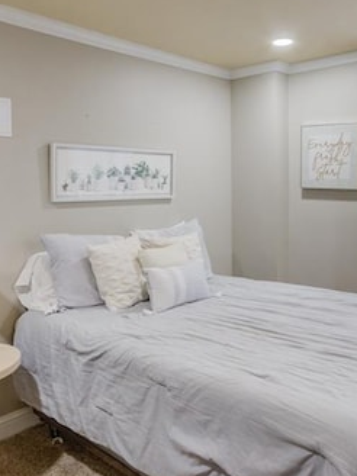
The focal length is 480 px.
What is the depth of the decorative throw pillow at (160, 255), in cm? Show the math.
Edge pixels: (138, 259), (187, 252)
Physical size: about 30.7 cm
Apparent size = sqrt((187 - 138)^2 + (259 - 252)^2) = 49 px
Depth = focal length * physical size / apparent size = 480 * 30.7 / 49 = 300.7 cm
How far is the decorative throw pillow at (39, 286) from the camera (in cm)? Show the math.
Edge pixels: (34, 253), (47, 314)
Physical size: about 36.6 cm
Apparent size = sqrt((47 - 34)^2 + (314 - 253)^2) = 62 px
Depth = focal length * physical size / apparent size = 480 * 36.6 / 62 = 283.4 cm
